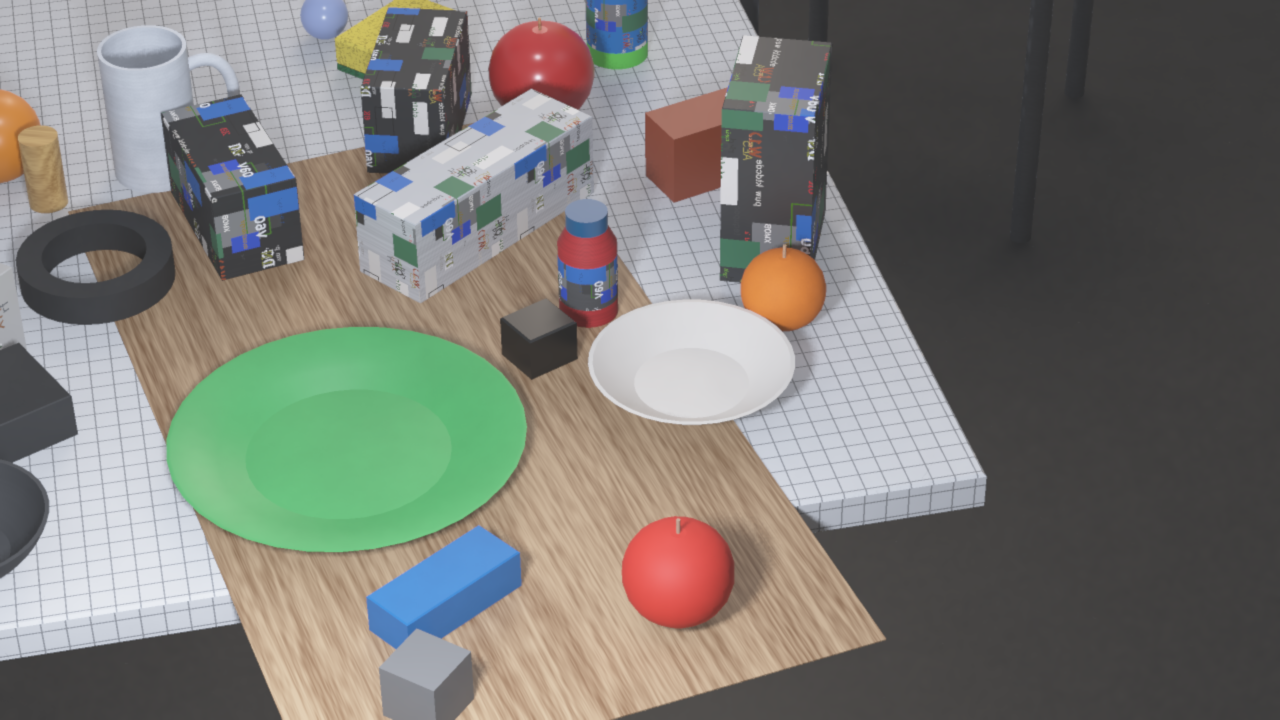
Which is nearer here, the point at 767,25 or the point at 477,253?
the point at 477,253

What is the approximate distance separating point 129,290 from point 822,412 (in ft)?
1.658

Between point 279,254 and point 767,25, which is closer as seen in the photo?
point 279,254

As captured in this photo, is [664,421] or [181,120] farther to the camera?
[181,120]

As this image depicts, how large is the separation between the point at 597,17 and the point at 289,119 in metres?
0.263

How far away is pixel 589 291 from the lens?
6.319ft

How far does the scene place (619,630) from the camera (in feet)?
5.552

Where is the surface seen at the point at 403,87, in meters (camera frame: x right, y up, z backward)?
(-0.179, 0.207, -2.060)

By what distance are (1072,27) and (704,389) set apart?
6.803 feet

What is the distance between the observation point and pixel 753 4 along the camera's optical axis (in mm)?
3507

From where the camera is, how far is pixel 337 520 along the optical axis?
69.73 inches

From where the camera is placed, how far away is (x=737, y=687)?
2.925 metres

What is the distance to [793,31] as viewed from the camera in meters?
4.032

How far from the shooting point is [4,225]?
80.98 inches

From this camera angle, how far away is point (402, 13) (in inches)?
84.62

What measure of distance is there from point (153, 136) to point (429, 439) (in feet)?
1.270

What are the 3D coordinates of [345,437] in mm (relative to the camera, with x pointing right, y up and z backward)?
(-200, -53, -1841)
